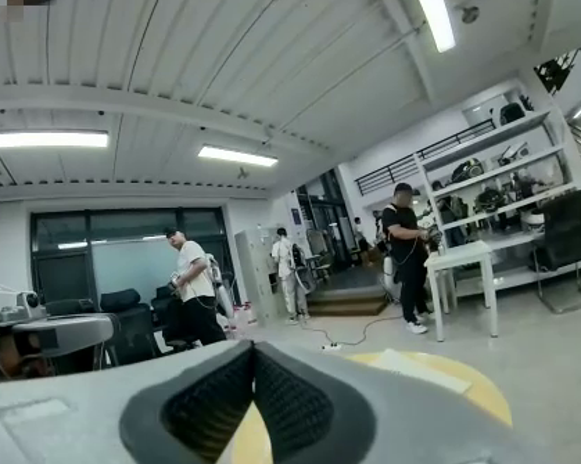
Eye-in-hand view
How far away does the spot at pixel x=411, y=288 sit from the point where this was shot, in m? 2.204m
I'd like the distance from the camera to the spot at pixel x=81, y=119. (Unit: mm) 1355mm
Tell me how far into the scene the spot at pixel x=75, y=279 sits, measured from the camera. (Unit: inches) 84.4in
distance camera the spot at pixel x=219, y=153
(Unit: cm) 233.7cm
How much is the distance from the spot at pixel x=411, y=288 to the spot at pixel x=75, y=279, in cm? 461.9cm
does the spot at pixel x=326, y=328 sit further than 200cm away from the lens yes
